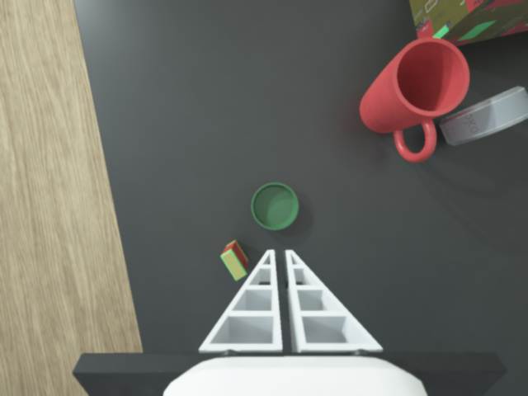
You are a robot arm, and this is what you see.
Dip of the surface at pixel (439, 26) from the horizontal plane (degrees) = 90
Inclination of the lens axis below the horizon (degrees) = 88
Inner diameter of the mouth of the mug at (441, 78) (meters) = 0.068
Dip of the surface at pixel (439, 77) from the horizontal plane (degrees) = 87
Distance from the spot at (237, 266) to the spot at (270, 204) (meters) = 0.103
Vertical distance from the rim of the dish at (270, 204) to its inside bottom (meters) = 0.013
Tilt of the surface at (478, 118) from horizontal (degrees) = 46
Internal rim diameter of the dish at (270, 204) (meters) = 0.056
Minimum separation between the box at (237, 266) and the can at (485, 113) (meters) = 0.289
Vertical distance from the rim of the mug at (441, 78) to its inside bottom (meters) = 0.096
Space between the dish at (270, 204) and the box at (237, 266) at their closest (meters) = 0.037
